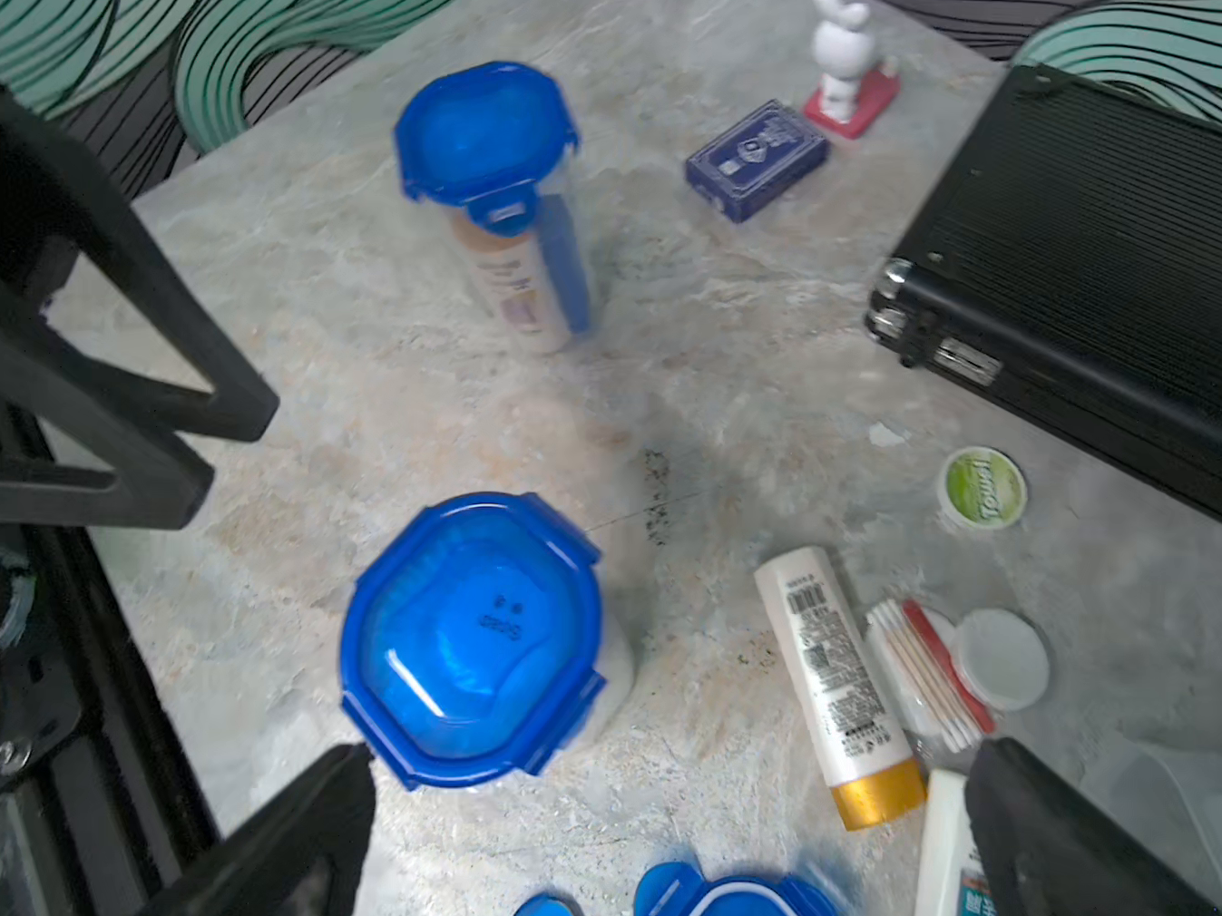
### To grasp the lid at <471, 638>, what opening width is needed? No need to be exact.
about 3 in

### I want to know how far the white tube at <870, 770> is from the camera. No need to be exact.
about 11 in

### Estimate depth: the lid at <471, 638>. No need to be exact.
about 8 in

